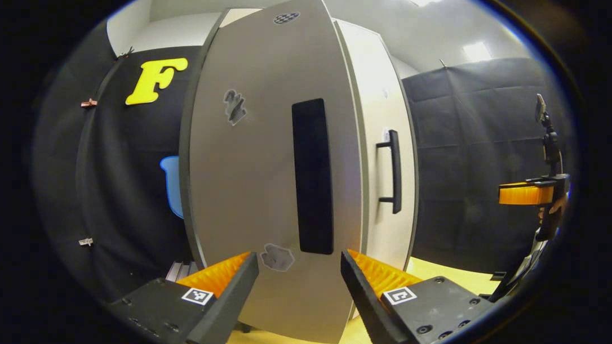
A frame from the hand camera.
[request] What is the distance between the camera and the surface at 205,45?
[reply] Roughly 0.263 m from the viewpoint.
[request] Tell me how far it is between the surface at 363,283 and the surface at 404,81.
[reply] Estimated: 1.540 m.
[request] If I'm looking through this camera, how far away is the surface at 363,283?
[reply] It's roughly 0.085 m from the lens.
[request] Depth to the surface at 172,116, please.
[reply] It's roughly 0.611 m from the lens.
[request] For this image, is the camera closer to the surface at 183,271 or not, when compared with the surface at 360,288?
[reply] Nope.
[request] At what distance from the camera does the surface at 167,255 appear?
[reply] 0.559 m or so.
[request] what is distance of the surface at 404,81 to the camera
[reply] It's 1.103 m away.
